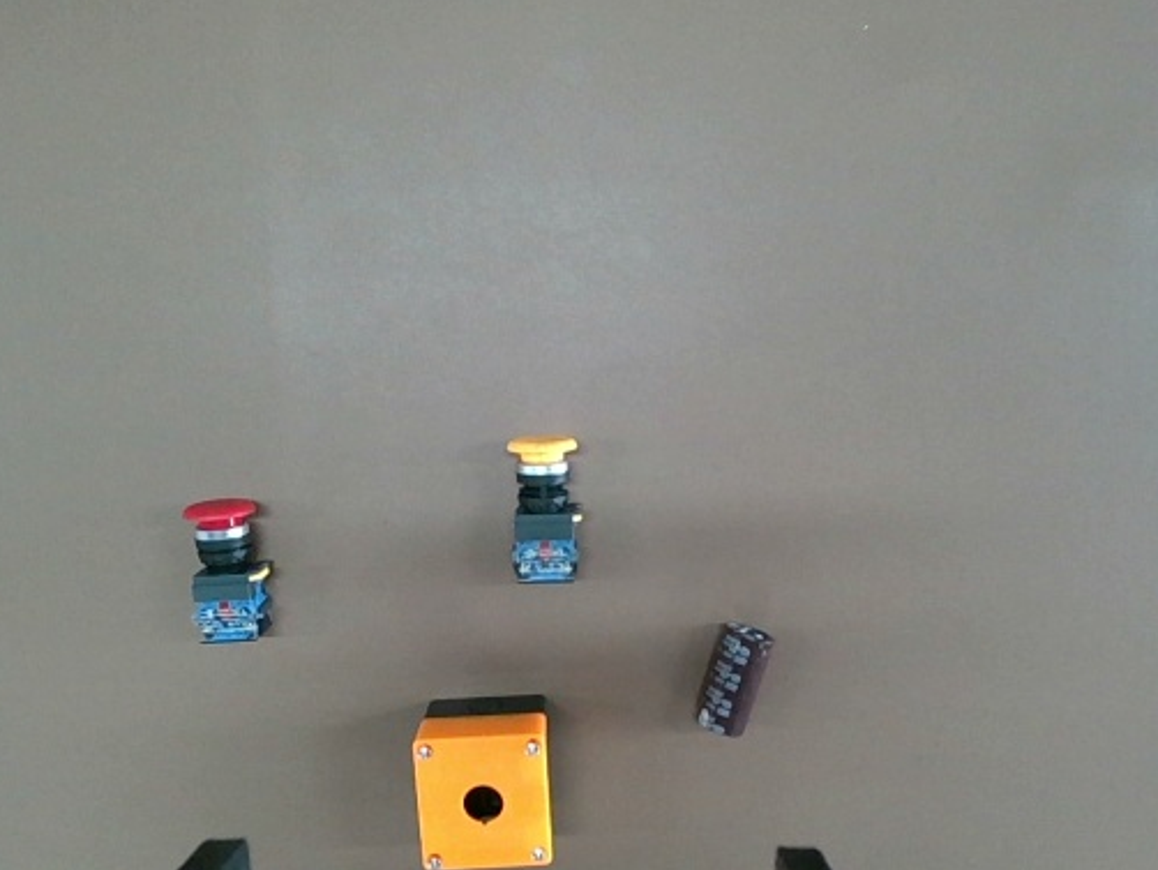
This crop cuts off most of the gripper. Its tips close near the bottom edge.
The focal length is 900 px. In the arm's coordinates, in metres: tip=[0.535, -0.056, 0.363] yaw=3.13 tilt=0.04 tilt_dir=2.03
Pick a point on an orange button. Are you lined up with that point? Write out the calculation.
Orange button: pixel (545, 511)
Where the gripper would land: (542, 557)
Error right in the picture: about 0.002 m
Error up in the picture: about 0.025 m
Picture right, in the arm's axes = (cos(yaw), sin(yaw)) = (cos(3.13), sin(3.13)) = (-1.000, 0.012)
Picture up, in the arm's axes = (-sin(yaw), cos(yaw)) = (-0.012, -1.000)
Move = error right * picture right + error up * picture up = 0.002 * (-1.000, 0.012) + 0.025 * (-0.012, -1.000) = (-0.002, -0.025) m
New position = tip + move = (0.535, -0.056) + (-0.002, -0.025) = (0.533, -0.081) m
Distance to move = sqrt((-0.002)^2 + (-0.025)^2) = 0.025 m
Lined up (within 0.02 m)? 0.025 >= 0.02, so no
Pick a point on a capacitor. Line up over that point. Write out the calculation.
Capacitor: pixel (739, 677)
Where the gripper would land: (542, 557)
Error right in the picture: about 0.111 m
Error up in the picture: about -0.071 m
Picture right, in the arm's axes = (cos(yaw), sin(yaw)) = (cos(3.13), sin(3.13)) = (-1.000, 0.012)
Picture up, in the arm's axes = (-sin(yaw), cos(yaw)) = (-0.012, -1.000)
Move = error right * picture right + error up * picture up = 0.111 * (-1.000, 0.012) + (-0.071) * (-0.012, -1.000) = (-0.110, 0.072) m
New position = tip + move = (0.535, -0.056) + (-0.110, 0.072) = (0.425, 0.016) m
Distance to move = sqrt((-0.110)^2 + 0.072^2) = 0.131 m
Lined up already (within 0.02 m)? 0.131 >= 0.02, so no
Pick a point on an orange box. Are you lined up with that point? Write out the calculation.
Orange box: pixel (483, 792)
Where the gripper would land: (542, 557)
Error right in the picture: about -0.035 m
Error up in the picture: about -0.132 m
Picture right, in the arm's axes = (cos(yaw), sin(yaw)) = (cos(3.13), sin(3.13)) = (-1.000, 0.012)
Picture up, in the arm's axes = (-sin(yaw), cos(yaw)) = (-0.012, -1.000)
Move = error right * picture right + error up * picture up = -0.035 * (-1.000, 0.012) + (-0.132) * (-0.012, -1.000) = (0.037, 0.132) m
New position = tip + move = (0.535, -0.056) + (0.037, 0.132) = (0.572, 0.076) m
Distance to move = sqrt(0.037^2 + 0.132^2) = 0.137 m
Lined up (within 0.02 m)? 0.137 >= 0.02, so no
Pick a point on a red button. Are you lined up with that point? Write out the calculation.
Red button: pixel (224, 568)
Where the gripper would land: (542, 557)
Error right in the picture: about -0.177 m
Error up in the picture: about -0.005 m
Picture right, in the arm's axes = (cos(yaw), sin(yaw)) = (cos(3.13), sin(3.13)) = (-1.000, 0.012)
Picture up, in the arm's axes = (-sin(yaw), cos(yaw)) = (-0.012, -1.000)
Move = error right * picture right + error up * picture up = -0.177 * (-1.000, 0.012) + (-0.005) * (-0.012, -1.000) = (0.177, 0.003) m
New position = tip + move = (0.535, -0.056) + (0.177, 0.003) = (0.712, -0.053) m
Distance to move = sqrt(0.177^2 + 0.003^2) = 0.177 m
Lined up (within 0.02 m)? 0.177 >= 0.02, so no
